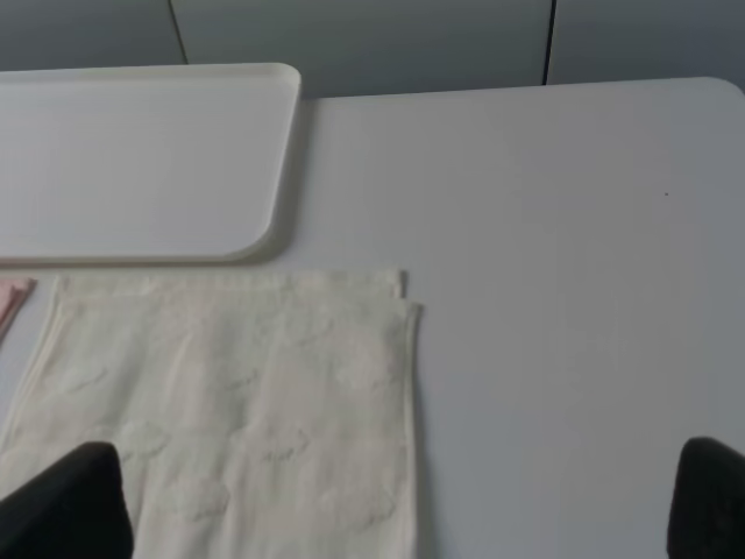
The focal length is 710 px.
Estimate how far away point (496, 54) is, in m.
0.718
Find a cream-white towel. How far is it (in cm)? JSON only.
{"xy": [249, 395], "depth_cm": 44.3}
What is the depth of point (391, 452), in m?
0.411
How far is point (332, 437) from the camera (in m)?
0.420
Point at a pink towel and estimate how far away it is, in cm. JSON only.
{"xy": [14, 290], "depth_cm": 51.3}
